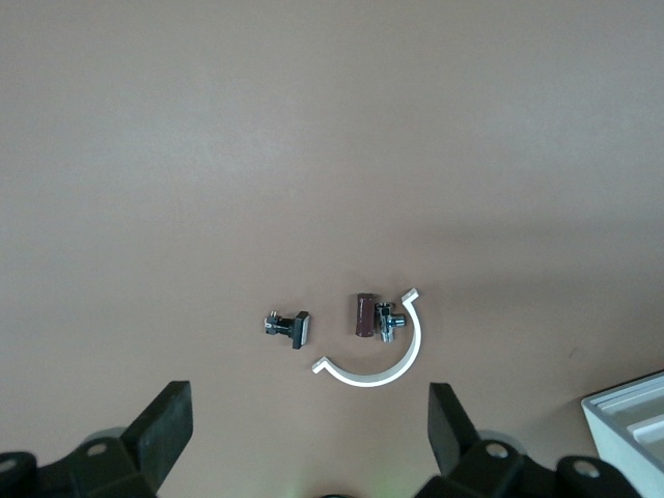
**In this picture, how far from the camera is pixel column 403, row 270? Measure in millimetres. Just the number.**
605

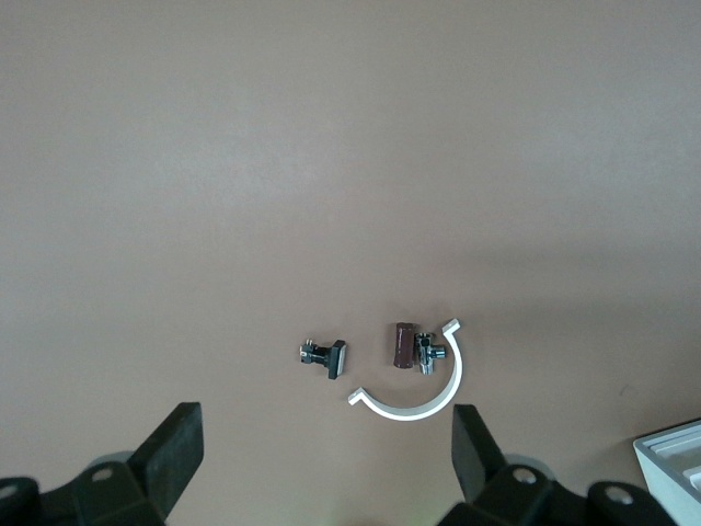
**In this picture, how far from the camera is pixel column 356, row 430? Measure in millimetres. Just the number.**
654

